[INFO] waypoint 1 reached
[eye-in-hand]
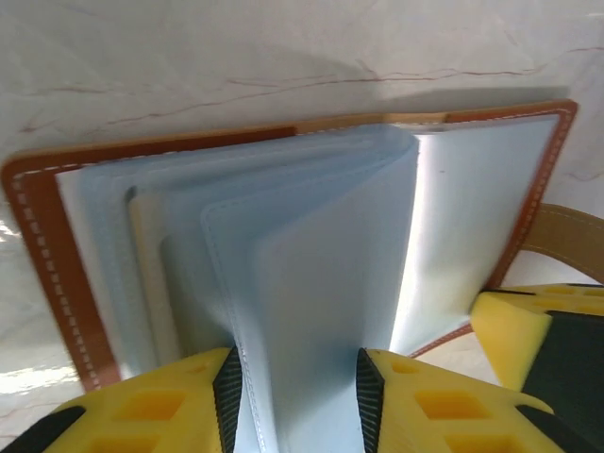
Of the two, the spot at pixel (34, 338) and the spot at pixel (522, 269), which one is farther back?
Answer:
The spot at pixel (522, 269) is more distant.
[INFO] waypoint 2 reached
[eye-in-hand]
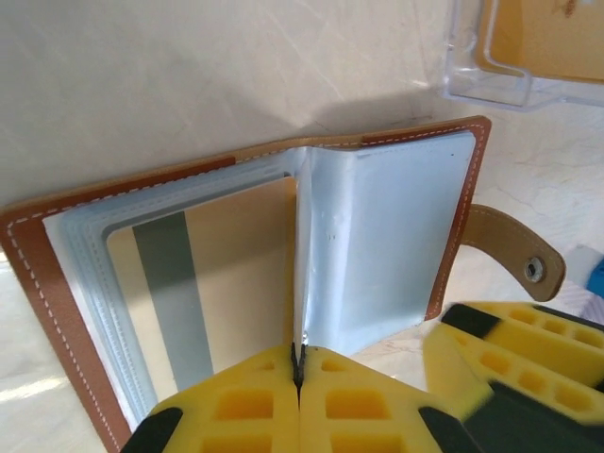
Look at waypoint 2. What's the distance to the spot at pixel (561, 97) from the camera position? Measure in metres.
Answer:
0.129 m from the camera.
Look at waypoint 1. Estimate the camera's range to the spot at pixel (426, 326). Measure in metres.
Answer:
I'd say 0.146 m.
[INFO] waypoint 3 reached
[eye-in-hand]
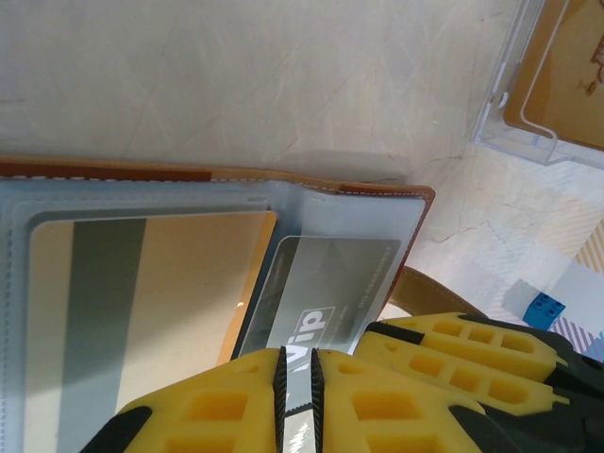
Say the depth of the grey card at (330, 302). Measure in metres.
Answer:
0.129 m.
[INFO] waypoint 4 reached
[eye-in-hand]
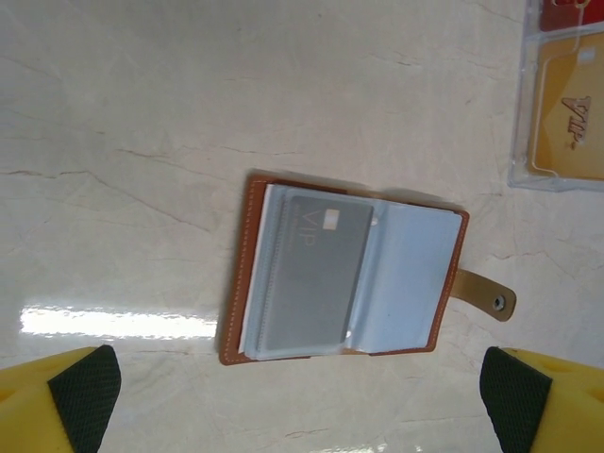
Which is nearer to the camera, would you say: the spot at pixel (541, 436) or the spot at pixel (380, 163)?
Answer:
The spot at pixel (541, 436) is closer.
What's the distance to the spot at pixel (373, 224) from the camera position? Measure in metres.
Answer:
Roughly 0.214 m from the viewpoint.
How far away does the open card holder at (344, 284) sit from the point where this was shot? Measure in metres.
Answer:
Estimated at 0.216 m.
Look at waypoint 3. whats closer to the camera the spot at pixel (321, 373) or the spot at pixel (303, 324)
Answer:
It's the spot at pixel (321, 373).
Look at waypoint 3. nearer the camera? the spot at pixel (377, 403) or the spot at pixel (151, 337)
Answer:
The spot at pixel (377, 403) is the nearer one.
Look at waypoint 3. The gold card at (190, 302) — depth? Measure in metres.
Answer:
The camera is 0.093 m from the gold card at (190, 302).
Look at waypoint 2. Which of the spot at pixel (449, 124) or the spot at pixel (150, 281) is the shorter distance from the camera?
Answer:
The spot at pixel (150, 281) is nearer the lens.
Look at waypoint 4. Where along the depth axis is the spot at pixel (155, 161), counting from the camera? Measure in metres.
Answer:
That's 0.168 m.
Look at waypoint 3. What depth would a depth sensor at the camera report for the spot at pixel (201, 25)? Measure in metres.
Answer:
Its depth is about 0.074 m.
